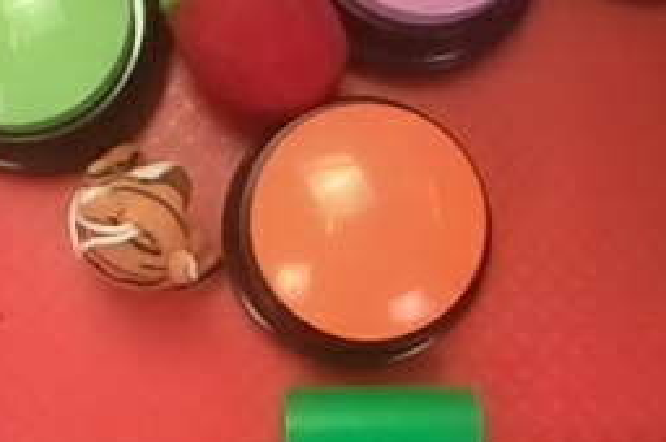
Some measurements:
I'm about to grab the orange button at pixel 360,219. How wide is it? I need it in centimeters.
7.2 cm
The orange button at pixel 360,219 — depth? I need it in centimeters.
25.5 cm
